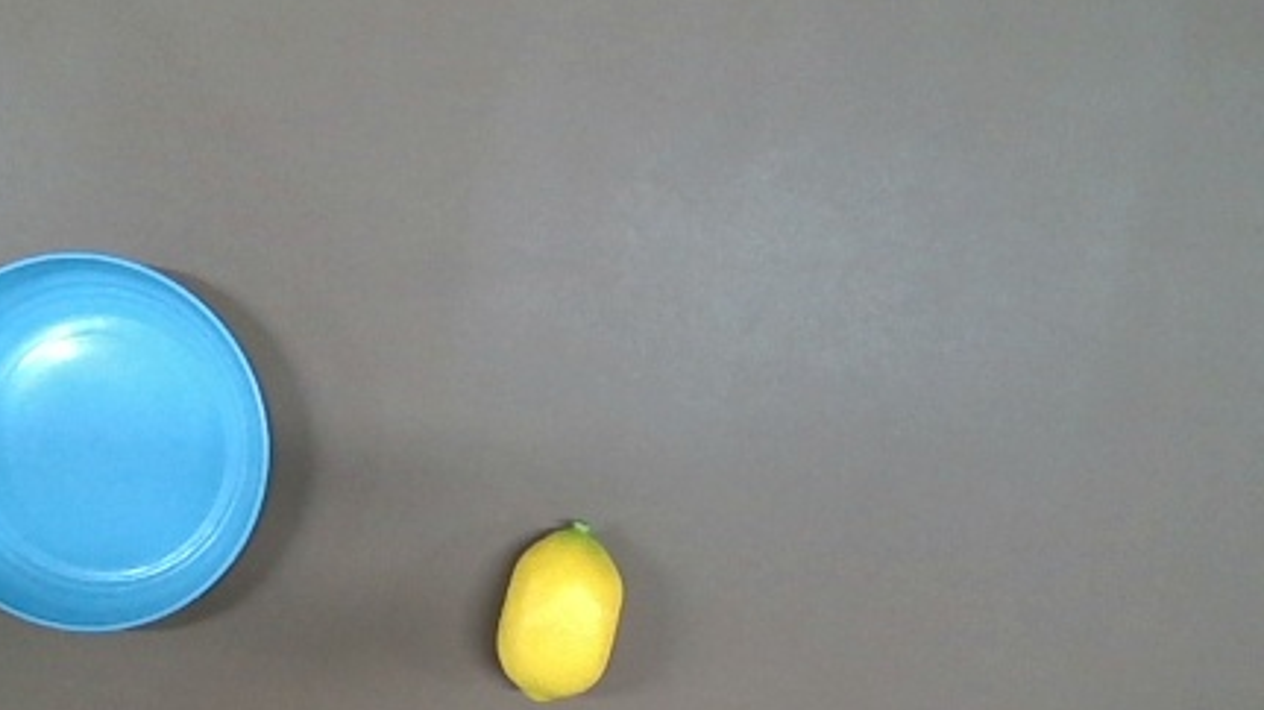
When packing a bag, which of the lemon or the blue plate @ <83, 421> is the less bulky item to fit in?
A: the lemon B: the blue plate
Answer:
A
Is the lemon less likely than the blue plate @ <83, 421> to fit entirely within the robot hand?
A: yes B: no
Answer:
B
